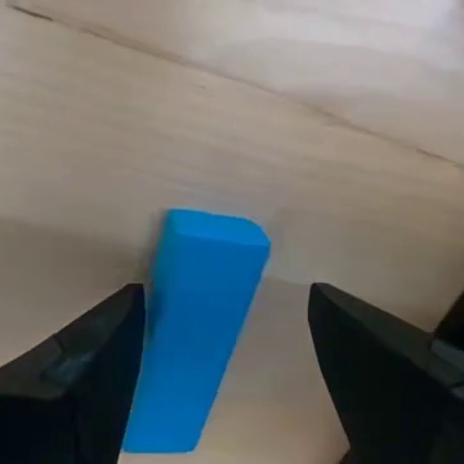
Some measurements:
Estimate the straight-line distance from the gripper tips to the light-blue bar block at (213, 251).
0.017 metres

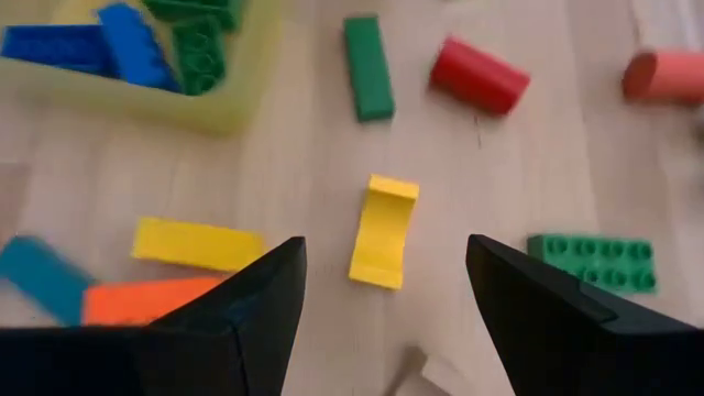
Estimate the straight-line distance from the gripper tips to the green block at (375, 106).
0.149 metres

